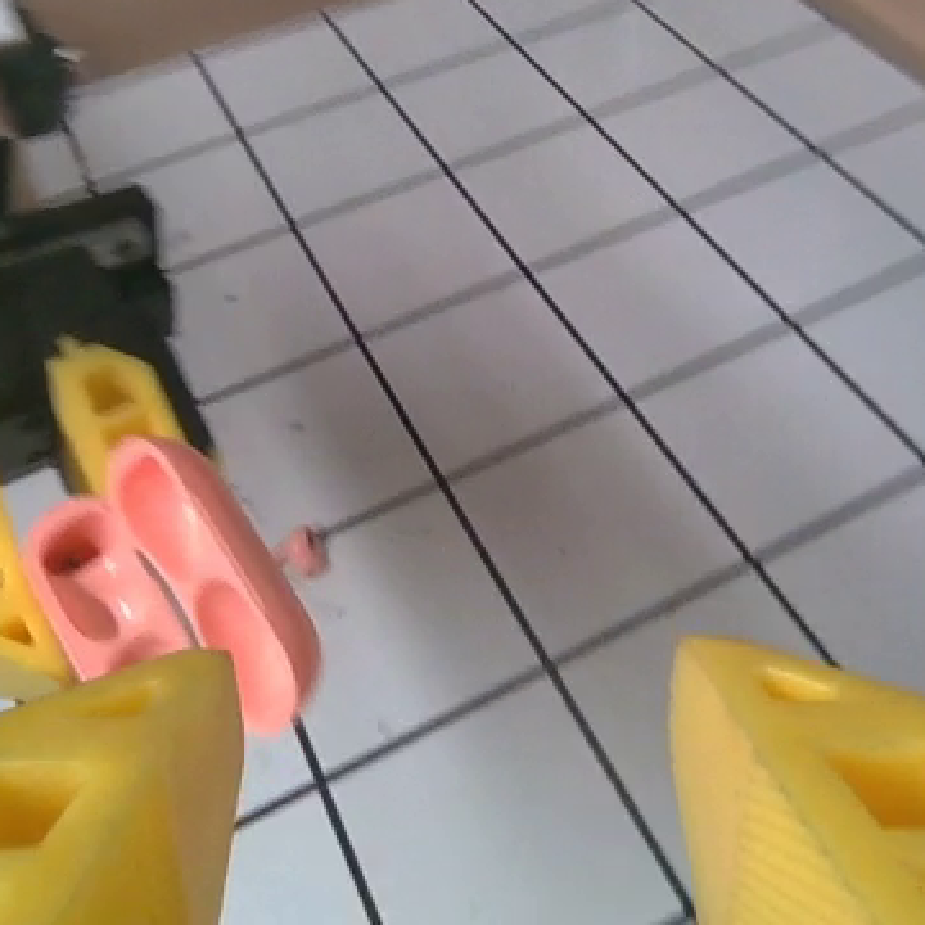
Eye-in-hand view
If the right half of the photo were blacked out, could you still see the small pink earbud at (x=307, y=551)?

yes

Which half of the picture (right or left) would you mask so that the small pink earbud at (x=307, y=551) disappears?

left

